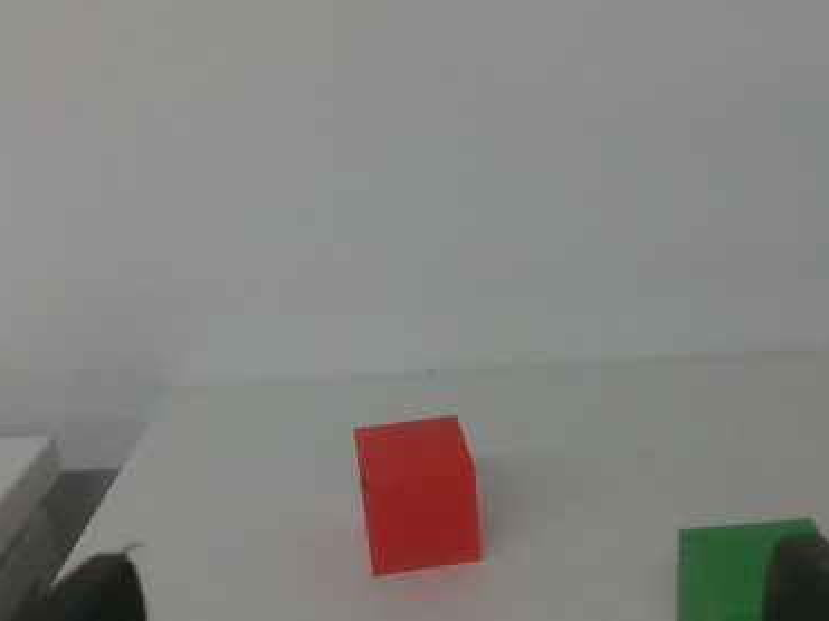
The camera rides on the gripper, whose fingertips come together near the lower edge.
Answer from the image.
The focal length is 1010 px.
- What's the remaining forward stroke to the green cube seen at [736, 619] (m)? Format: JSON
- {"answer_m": 0.174}
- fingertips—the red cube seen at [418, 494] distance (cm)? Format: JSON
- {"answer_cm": 31.4}
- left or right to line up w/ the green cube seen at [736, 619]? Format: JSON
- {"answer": "right"}
